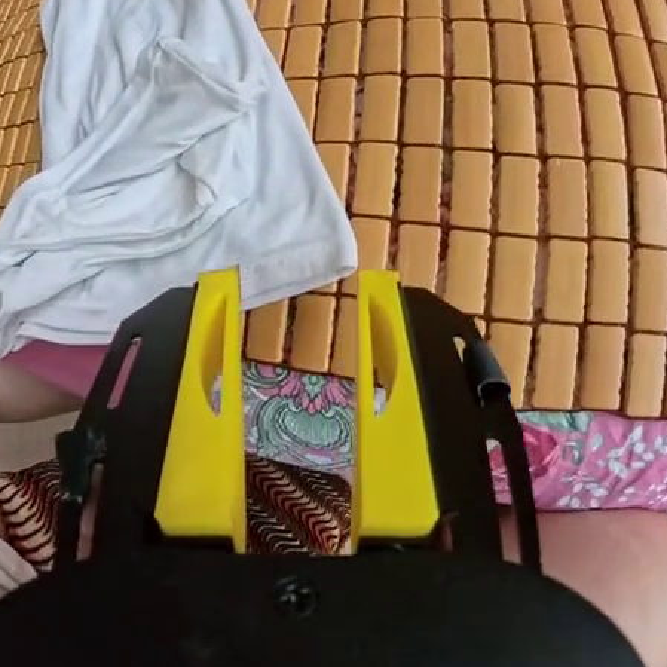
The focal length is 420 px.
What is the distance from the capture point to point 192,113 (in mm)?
214

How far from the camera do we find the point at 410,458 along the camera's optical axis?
7.2cm

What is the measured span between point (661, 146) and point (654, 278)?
0.07 m

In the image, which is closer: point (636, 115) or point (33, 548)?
point (636, 115)

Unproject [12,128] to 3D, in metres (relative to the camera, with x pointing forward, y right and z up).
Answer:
(0.272, -0.289, 0.176)

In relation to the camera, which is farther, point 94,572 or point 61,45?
point 61,45

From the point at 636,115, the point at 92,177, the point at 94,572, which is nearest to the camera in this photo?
the point at 94,572

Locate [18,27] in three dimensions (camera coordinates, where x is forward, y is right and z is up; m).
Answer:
(0.281, -0.336, 0.316)

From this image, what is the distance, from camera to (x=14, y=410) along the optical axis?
47.0 centimetres

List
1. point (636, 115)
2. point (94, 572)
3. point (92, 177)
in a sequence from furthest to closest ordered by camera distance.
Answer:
point (92, 177) > point (636, 115) > point (94, 572)

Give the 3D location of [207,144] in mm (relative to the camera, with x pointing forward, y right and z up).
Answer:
(214, -72, 107)

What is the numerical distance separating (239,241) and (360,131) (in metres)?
0.09

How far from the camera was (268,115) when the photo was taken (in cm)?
20.3

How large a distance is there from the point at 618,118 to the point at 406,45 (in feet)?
0.40

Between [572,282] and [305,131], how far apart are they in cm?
15.5

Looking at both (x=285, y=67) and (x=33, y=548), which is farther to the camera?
(x=33, y=548)

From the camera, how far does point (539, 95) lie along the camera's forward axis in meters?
0.18

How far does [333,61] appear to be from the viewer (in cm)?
20.2

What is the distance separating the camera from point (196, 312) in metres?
0.10

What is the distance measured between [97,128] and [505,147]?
26.2 cm

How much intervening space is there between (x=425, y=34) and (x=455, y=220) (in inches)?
4.27

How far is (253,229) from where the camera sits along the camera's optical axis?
210 mm

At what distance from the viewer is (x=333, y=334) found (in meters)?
0.20
